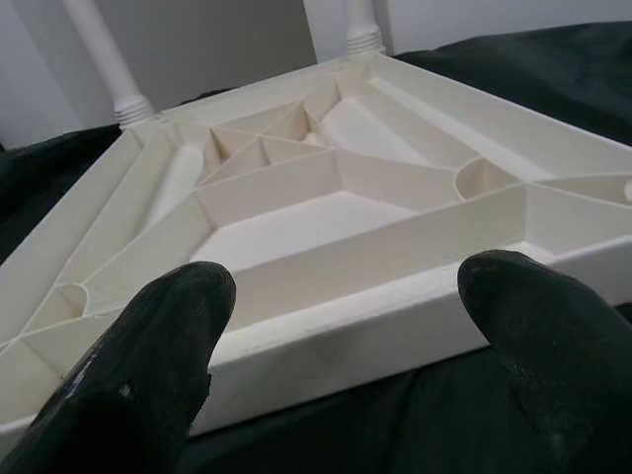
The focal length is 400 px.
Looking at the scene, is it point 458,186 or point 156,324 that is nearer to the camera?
point 156,324

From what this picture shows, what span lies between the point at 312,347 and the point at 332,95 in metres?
0.391

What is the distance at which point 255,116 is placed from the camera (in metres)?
0.425

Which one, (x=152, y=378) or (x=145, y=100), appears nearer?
(x=152, y=378)

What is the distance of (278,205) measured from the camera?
27.8 centimetres

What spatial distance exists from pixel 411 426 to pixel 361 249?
6.9cm

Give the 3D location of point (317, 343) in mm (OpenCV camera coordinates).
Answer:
(1, 37, 132)

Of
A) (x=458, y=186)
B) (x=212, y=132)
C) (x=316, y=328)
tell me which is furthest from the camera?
(x=212, y=132)

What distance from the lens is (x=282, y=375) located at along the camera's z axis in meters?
0.137

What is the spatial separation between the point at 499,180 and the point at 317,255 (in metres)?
0.102

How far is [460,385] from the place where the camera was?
0.134 m

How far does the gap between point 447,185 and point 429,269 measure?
0.054 m

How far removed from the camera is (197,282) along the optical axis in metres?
0.084

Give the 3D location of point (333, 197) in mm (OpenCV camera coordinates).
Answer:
(13, -24, 274)

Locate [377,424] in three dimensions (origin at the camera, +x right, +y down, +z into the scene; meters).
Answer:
(0.021, 0.063, 0.130)

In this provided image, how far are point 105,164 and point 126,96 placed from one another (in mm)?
174

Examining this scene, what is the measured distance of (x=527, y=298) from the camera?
0.250ft

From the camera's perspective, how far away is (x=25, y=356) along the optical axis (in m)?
0.158

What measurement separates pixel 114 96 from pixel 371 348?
0.509 metres

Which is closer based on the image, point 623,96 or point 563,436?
point 563,436

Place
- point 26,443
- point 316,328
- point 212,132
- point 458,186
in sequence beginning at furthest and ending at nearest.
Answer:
1. point 212,132
2. point 458,186
3. point 316,328
4. point 26,443

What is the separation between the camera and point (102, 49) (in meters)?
0.476

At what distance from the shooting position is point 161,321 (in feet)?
0.224
